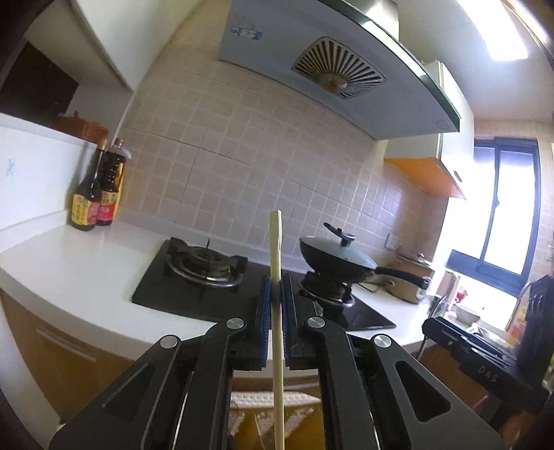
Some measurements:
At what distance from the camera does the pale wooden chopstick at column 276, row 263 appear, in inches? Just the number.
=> 5.1
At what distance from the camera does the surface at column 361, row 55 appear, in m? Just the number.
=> 0.474
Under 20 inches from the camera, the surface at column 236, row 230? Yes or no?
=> no
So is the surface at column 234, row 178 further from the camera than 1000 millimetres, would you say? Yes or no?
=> no
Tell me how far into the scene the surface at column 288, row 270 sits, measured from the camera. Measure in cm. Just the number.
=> 85.3
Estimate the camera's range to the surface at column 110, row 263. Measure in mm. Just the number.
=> 366
